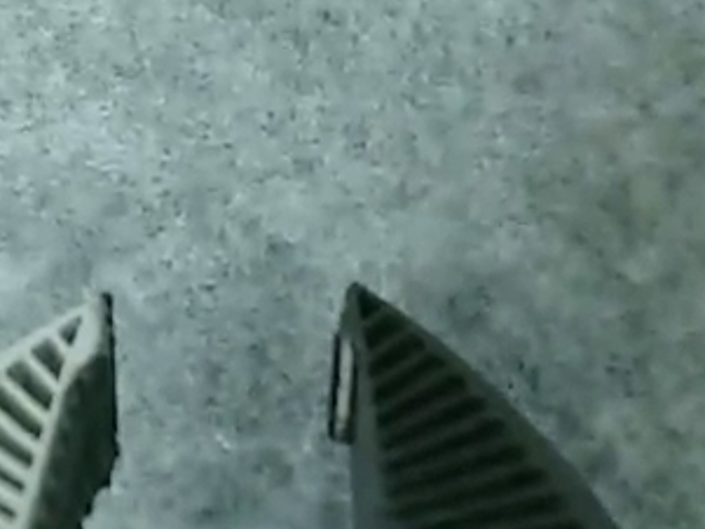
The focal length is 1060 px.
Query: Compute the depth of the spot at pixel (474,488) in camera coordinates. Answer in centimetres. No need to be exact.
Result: 10
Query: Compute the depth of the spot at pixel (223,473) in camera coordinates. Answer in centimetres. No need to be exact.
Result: 15
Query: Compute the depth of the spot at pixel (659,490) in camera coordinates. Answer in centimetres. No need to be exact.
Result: 16
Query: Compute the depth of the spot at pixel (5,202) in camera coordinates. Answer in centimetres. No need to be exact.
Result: 14
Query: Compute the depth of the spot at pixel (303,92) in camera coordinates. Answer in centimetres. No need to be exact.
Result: 15
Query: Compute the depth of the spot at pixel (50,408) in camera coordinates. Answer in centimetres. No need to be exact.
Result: 11
